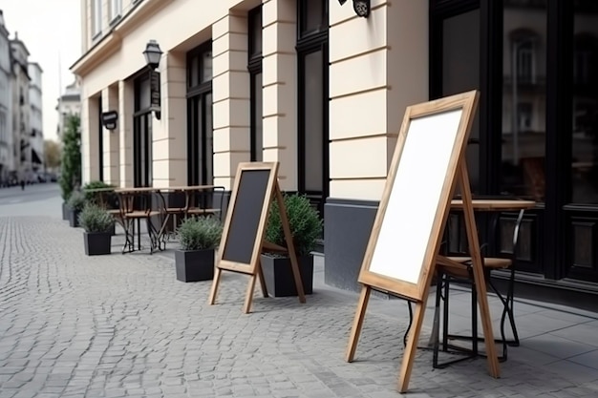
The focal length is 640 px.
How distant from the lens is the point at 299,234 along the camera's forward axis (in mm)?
7086

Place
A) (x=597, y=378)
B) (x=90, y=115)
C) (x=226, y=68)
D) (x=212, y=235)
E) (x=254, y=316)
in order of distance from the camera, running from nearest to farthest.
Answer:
(x=597, y=378), (x=254, y=316), (x=212, y=235), (x=226, y=68), (x=90, y=115)

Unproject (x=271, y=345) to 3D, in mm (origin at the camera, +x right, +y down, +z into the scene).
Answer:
(-221, 1186, 5176)

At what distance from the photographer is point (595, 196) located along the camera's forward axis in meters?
6.11

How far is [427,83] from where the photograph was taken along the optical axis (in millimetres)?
7375

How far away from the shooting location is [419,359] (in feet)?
15.4

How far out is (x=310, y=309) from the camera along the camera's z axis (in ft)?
21.2

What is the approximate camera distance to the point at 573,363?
458cm

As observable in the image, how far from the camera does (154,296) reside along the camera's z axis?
7.29m

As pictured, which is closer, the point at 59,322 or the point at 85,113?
the point at 59,322

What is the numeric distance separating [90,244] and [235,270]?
17.8 feet

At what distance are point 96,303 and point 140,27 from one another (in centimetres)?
1209

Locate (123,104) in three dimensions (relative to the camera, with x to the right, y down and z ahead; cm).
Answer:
(-535, -289, 1947)

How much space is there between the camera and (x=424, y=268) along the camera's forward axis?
405cm

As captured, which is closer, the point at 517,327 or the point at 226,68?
the point at 517,327

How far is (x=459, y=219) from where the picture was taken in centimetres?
730

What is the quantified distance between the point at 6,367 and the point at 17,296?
9.65ft

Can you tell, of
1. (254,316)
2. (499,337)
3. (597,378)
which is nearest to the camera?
(597,378)

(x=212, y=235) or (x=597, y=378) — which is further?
(x=212, y=235)

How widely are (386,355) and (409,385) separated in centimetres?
66

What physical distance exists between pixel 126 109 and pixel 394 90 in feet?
45.9

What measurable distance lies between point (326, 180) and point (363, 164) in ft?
8.25

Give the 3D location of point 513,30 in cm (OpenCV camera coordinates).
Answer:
(230, -181, 682)
